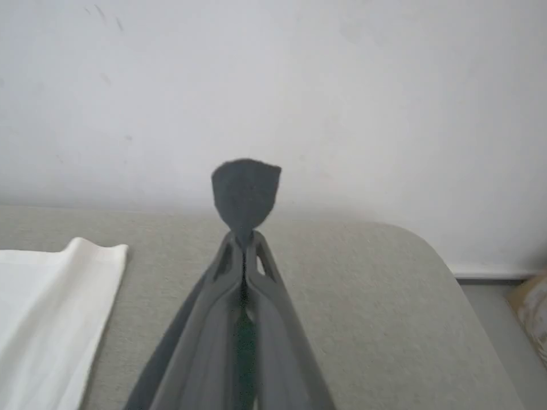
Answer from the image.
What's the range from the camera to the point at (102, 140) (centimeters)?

42.3 cm

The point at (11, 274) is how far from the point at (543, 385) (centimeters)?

99.0 cm

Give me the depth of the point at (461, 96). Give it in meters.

0.413 m

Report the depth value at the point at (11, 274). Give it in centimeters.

26.3 cm

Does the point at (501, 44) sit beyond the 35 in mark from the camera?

No

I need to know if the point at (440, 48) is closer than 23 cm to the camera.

No

